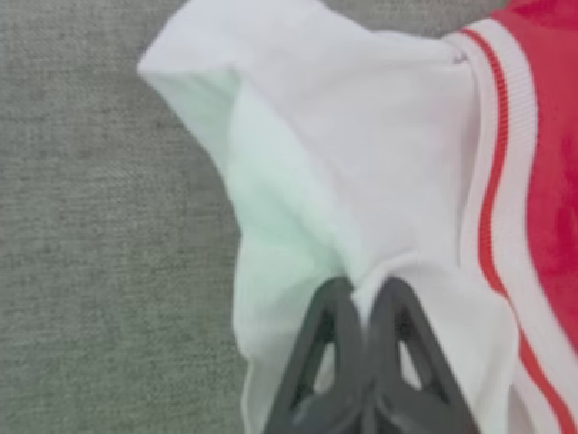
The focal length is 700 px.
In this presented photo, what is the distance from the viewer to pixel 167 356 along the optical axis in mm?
147

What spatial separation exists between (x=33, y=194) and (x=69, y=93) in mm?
23

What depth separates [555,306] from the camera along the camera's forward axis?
138 mm

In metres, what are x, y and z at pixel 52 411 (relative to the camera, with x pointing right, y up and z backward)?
(-0.046, -0.038, -0.143)

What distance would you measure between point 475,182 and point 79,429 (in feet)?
0.303

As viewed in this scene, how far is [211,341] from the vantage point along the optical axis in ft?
0.485

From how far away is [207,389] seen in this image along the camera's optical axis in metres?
0.146

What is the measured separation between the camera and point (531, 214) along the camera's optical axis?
0.470 feet

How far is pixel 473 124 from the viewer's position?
0.140m

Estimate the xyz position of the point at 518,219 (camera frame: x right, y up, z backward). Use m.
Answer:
(0.047, -0.001, -0.140)

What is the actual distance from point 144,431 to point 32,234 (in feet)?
0.150

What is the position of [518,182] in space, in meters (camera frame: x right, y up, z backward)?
(0.048, 0.007, -0.141)

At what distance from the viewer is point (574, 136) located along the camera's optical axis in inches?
5.93

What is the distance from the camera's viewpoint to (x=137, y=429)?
0.144 m

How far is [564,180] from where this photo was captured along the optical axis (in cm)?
14.9
